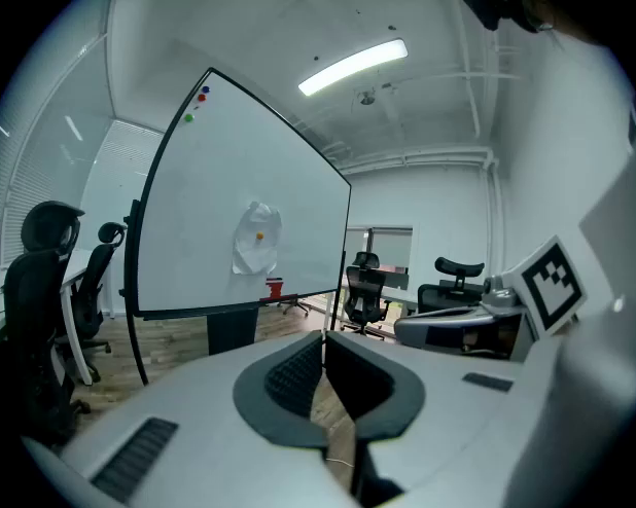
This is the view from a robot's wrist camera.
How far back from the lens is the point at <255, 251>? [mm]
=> It's roughly 616 mm from the lens.
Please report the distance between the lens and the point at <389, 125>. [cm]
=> Depth: 209.4 cm.
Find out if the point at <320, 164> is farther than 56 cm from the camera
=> Yes
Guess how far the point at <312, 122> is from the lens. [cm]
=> 233.1 cm.
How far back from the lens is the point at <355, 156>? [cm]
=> That's 279.6 cm.
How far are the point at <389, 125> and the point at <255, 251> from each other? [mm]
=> ~3052 mm
